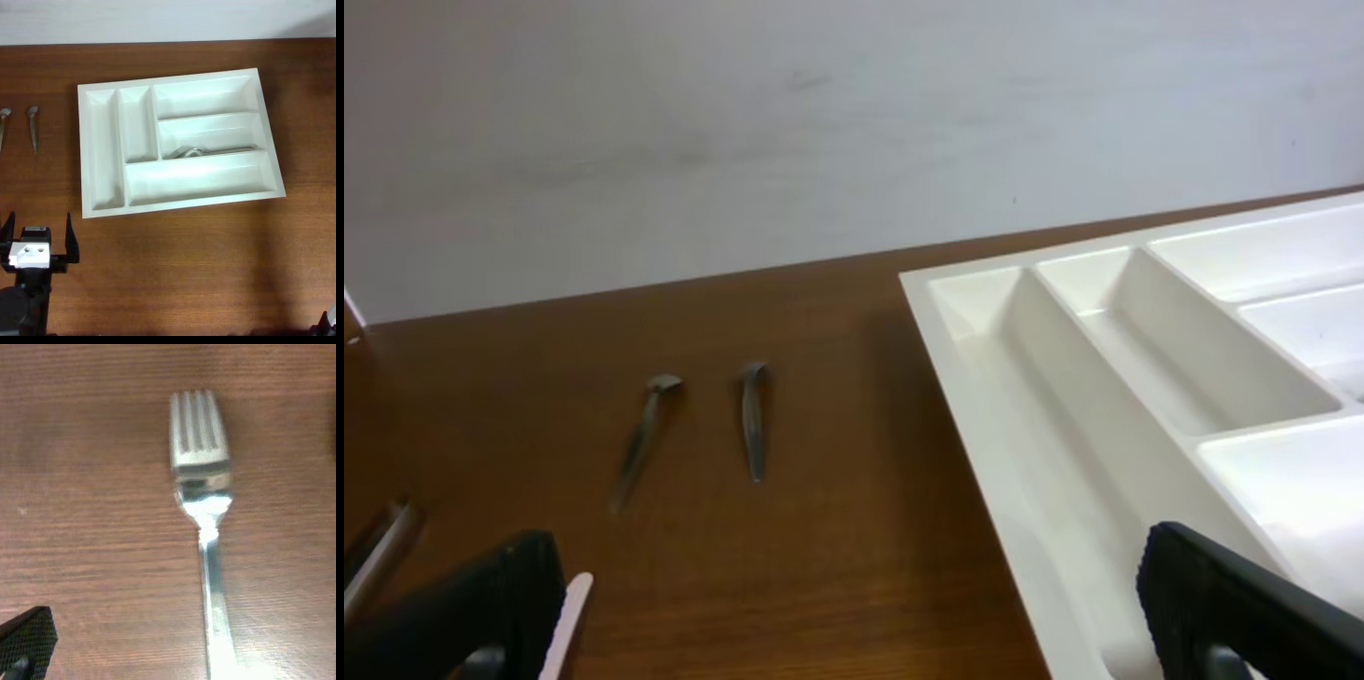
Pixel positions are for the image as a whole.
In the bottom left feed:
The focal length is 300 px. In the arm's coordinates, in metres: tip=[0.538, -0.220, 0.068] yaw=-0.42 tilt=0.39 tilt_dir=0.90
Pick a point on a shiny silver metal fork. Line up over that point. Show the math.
Shiny silver metal fork: at (201, 465)
Going straight down, the gripper lands at: (183, 569)
Gap right in the image ≈ 0.007 m
Gap up in the image ≈ 0.055 m
Image right, in the arm's axes = (cos(yaw), sin(yaw)) = (cos(-0.42), sin(-0.42)) = (0.913, -0.408)
Image up, in the arm's axes = (-sin(yaw), cos(yaw)) = (0.408, 0.913)
Move = gap right · image right + gap up · image up = 0.007 · (0.913, -0.408) + 0.055 · (0.408, 0.913) = (0.029, 0.047) m
New position = tip + move = (0.538, -0.220) + (0.029, 0.047) = (0.567, -0.173) m
Distance to move = √(0.029² + 0.047²) = 0.055 m
Already lined up (within 0.02 m)? 0.055 ≥ 0.02, so no
